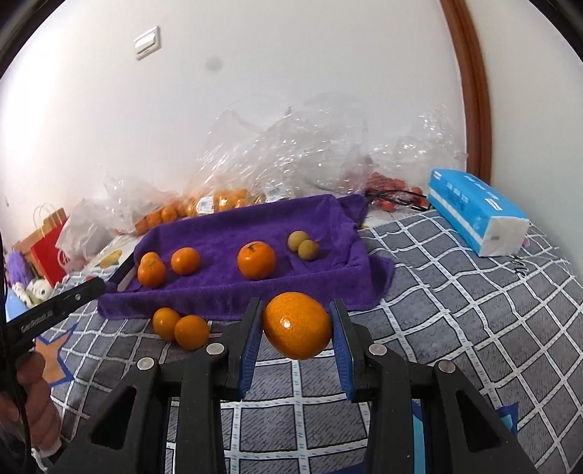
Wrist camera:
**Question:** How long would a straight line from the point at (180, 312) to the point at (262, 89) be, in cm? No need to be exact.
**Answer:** 47 centimetres

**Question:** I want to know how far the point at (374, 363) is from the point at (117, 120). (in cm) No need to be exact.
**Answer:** 79 centimetres

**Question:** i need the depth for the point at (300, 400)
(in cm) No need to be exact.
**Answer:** 13 centimetres

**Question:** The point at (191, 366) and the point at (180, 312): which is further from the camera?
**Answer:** the point at (180, 312)

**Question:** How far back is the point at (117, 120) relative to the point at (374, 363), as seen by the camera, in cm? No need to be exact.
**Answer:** 41 centimetres

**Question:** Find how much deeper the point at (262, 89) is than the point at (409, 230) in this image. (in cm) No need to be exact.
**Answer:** 16 centimetres

